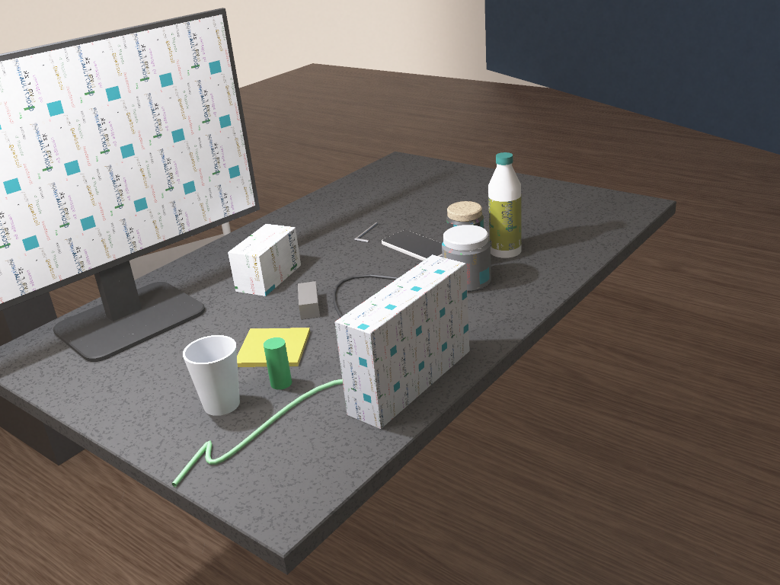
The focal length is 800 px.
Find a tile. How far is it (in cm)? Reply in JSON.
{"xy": [257, 338], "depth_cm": 128.6}
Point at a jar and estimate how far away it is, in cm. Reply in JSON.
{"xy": [470, 252], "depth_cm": 134.0}
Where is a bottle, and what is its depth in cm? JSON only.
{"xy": [504, 209], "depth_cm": 143.7}
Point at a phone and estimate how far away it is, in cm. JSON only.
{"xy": [413, 244], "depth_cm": 154.6}
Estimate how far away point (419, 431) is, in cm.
105.8
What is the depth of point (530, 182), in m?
1.803
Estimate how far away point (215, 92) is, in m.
1.362
